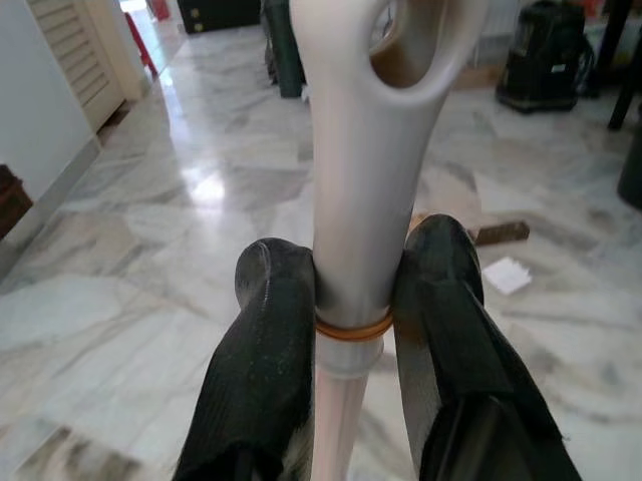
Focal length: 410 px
> For this image, determine the depth of the pale plastic broom handle at pixel (x=354, y=199). I need it in inches.
3.0
> For this image, determine the depth of the spot at pixel (x=133, y=459). I need it in inches.
32.5
> So how far is the spot at pixel (x=573, y=265) from the pale plastic broom handle at pixel (x=354, y=199) (inches)?
47.9
